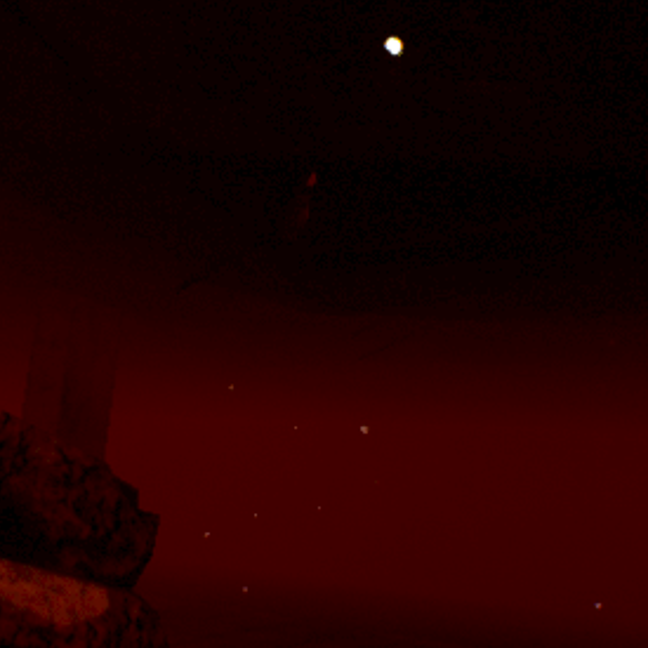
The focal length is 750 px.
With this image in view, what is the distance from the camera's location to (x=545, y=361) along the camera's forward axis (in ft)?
23.3

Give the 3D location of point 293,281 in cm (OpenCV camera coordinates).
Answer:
(-17, -19, 365)

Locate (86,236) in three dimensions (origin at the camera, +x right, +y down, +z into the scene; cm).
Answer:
(-140, -49, 432)

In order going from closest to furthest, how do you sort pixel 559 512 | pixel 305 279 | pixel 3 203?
pixel 305 279 → pixel 3 203 → pixel 559 512

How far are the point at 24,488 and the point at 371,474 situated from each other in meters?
10.7

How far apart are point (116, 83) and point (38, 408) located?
3876 mm

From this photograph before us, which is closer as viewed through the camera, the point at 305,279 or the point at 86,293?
the point at 305,279

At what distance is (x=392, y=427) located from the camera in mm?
12650

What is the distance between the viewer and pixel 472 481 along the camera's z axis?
39.1 feet

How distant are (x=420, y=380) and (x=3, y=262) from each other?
504 cm

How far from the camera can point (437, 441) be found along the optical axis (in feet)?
40.4

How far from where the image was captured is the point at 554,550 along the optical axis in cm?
1122

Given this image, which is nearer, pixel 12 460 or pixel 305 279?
pixel 12 460

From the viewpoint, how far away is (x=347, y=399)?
1059 cm

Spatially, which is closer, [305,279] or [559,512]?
[305,279]

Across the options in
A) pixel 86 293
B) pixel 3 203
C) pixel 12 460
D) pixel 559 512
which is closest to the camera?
pixel 12 460

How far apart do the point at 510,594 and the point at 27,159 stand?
10068 millimetres

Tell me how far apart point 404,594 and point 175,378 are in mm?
4579

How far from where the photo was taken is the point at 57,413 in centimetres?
558

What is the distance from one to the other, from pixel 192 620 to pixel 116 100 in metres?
5.14

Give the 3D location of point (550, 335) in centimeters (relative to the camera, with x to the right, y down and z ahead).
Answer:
(174, 12, 610)

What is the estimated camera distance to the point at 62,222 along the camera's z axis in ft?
13.4

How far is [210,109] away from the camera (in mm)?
2463
